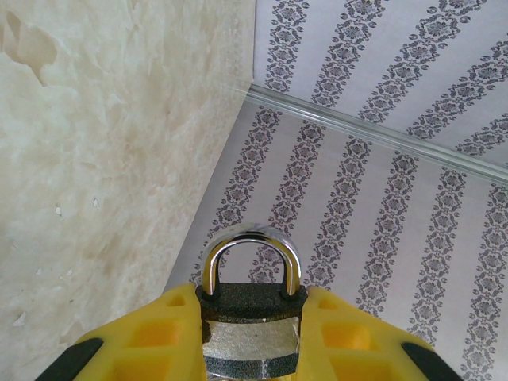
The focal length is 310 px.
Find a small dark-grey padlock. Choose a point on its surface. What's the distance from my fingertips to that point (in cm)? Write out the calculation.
Where the fingertips would meet: at (251, 307), depth ~ 9.4 cm
Small dark-grey padlock: at (251, 319), depth ~ 8.3 cm
Forward = object depth - fingertip depth = 8.3 - 9.4 = -1.1 cm
Right of the fingertips ~ 0.0 cm
Down from the fingertips ~ -0.1 cm
Distance = sqrt(forward**2 + right**2 + down**2) = sqrt((-1.1)**2 + 0.0**2 + (-0.1)**2) = 1.1 cm
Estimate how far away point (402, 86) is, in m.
0.696
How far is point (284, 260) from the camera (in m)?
0.086
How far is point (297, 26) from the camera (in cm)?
64.7
